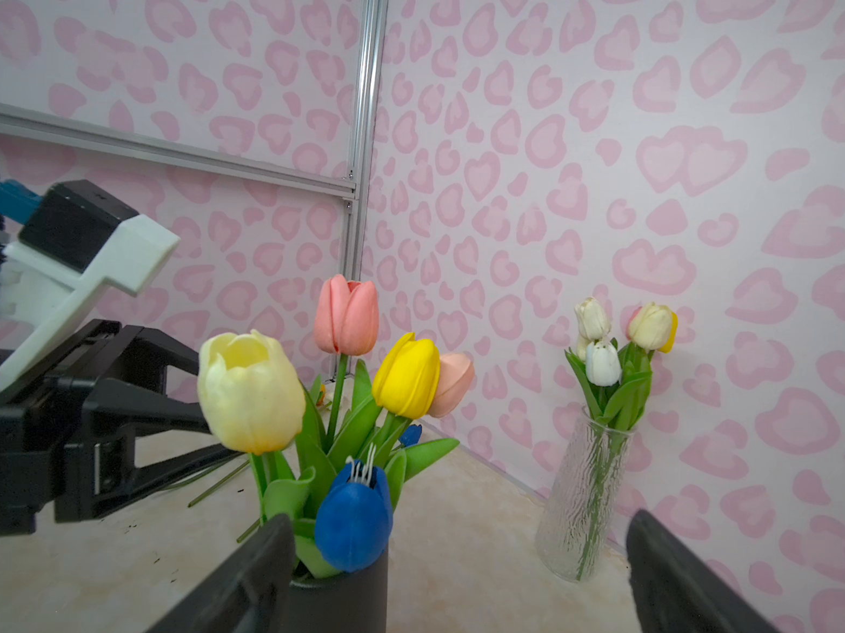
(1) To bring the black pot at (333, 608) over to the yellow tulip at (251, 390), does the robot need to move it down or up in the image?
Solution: up
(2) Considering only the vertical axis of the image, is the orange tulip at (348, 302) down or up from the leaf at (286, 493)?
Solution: up
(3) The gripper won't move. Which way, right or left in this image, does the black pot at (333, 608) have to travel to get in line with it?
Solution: right
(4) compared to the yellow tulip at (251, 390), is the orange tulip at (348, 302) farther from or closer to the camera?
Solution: farther
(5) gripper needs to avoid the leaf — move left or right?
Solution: right
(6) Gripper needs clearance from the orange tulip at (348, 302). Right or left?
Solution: right
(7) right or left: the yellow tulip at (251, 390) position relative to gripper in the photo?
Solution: left
